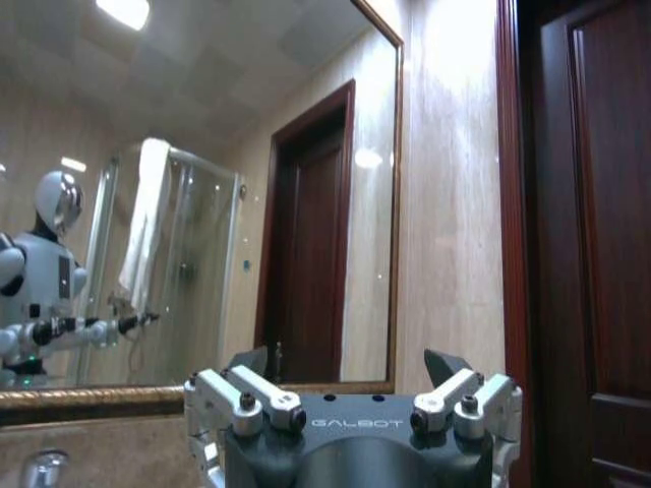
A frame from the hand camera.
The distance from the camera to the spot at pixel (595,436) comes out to 878 millimetres.
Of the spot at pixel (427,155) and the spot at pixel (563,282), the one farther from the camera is the spot at pixel (427,155).
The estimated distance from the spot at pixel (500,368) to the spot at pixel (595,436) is 252 millimetres.
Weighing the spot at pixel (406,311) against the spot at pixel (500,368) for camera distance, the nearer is the spot at pixel (500,368).
